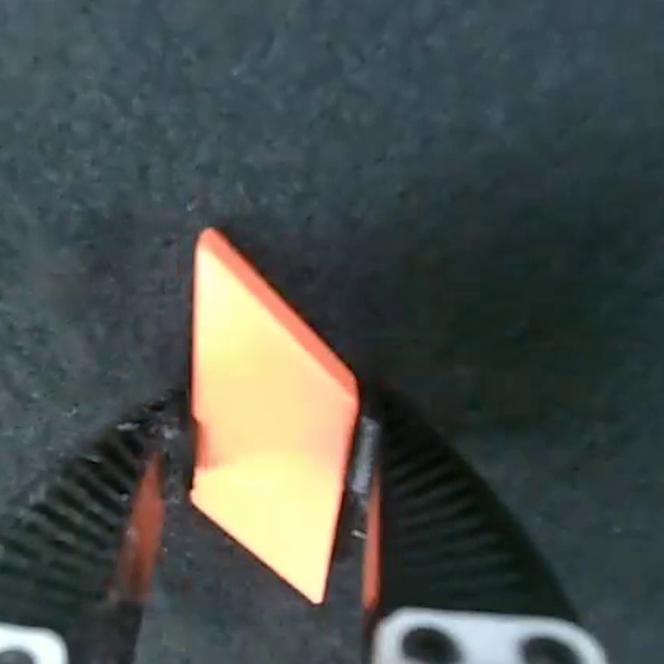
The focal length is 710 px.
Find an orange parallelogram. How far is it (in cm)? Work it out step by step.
Pixel: (274, 396)
Opposite edges: (193, 415), (354, 417)
Apparent size = sqrt((354 - 193)^2 + (417 - 415)^2) = 161 px
Actual size ≈ 2.8 cm
Distance = focal length * actual size / apparent size = 710 * 2.8 / 161 = 12.3 cm
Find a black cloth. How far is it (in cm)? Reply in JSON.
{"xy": [478, 155], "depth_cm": 10.3}
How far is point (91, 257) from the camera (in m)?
0.115
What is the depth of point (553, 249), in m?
0.111
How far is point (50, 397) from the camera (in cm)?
13.2
